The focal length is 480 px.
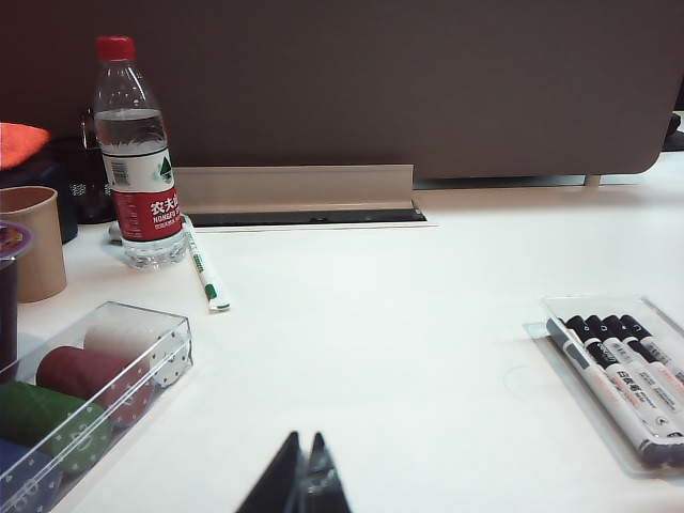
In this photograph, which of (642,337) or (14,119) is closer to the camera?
(642,337)

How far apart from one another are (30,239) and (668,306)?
0.541m

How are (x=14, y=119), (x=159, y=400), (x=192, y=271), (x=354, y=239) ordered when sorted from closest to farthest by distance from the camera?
(x=159, y=400) → (x=192, y=271) → (x=354, y=239) → (x=14, y=119)

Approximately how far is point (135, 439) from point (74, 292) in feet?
0.755

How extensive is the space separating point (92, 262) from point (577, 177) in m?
0.762

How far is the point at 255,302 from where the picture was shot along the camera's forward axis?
46.5cm

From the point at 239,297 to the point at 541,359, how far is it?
0.913ft

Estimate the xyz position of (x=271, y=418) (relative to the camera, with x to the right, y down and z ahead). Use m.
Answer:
(-0.054, 0.109, 0.330)

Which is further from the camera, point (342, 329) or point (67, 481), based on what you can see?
point (342, 329)

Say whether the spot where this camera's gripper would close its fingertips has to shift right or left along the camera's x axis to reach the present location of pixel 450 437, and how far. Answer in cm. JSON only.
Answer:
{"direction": "right", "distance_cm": 7.4}

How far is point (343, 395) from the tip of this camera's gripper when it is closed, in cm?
26.3

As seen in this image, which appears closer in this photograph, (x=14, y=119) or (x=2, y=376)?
(x=2, y=376)

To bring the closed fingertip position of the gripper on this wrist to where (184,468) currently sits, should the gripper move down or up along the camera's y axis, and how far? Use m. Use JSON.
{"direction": "down", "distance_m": 0.088}

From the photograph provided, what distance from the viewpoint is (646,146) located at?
30.73 inches

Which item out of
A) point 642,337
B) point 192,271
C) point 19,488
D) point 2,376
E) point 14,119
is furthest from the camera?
point 14,119

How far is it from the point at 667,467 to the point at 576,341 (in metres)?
0.110

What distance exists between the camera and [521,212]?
69.9 cm

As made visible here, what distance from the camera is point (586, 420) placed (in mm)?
332

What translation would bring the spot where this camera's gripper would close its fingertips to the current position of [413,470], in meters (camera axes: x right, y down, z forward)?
(0.047, 0.090, 0.198)

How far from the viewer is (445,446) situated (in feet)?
1.018

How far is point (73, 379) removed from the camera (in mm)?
313

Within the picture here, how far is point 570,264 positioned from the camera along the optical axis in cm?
54.8

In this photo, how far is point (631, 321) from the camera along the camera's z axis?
0.414 m

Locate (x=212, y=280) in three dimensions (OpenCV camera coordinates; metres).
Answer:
(-0.141, 0.023, 0.493)

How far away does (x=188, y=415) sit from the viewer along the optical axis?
0.332 meters

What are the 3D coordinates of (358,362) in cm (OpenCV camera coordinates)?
(0.6, 8.3, 38.4)

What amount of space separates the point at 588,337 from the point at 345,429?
21.3 cm
